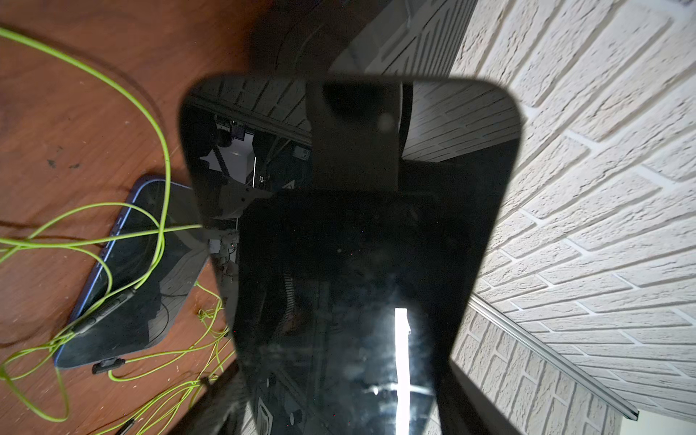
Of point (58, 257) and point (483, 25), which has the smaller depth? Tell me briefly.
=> Comparing how far point (58, 257) and point (483, 25) are from the camera, the nearer is point (58, 257).
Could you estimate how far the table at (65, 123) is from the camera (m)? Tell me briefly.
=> The camera is separated from the table at (65, 123) by 0.113 metres.
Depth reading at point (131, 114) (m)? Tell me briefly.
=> The range from the camera to point (131, 114) is 0.132 metres.
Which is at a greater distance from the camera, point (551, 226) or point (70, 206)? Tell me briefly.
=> Between point (551, 226) and point (70, 206), the greater distance from the camera belongs to point (551, 226).
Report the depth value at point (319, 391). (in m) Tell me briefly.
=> The range from the camera to point (319, 391) is 0.069 metres.
